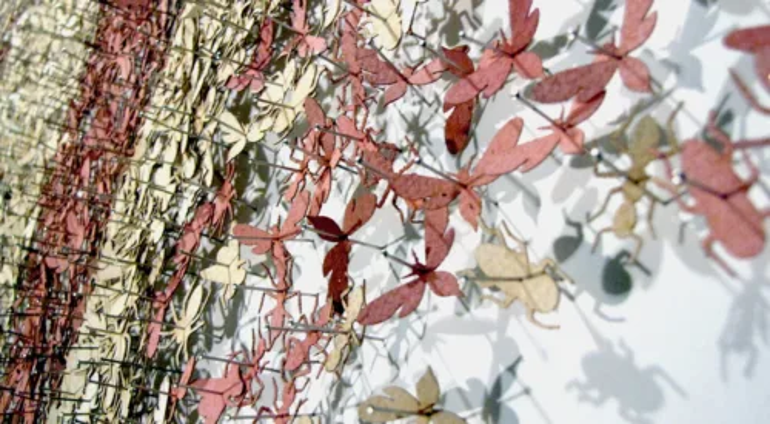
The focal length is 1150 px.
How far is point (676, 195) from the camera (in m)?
0.357
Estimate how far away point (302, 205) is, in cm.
51.1
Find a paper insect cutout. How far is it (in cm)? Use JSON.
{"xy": [635, 179], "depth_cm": 36.8}
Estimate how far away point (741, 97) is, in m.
0.348
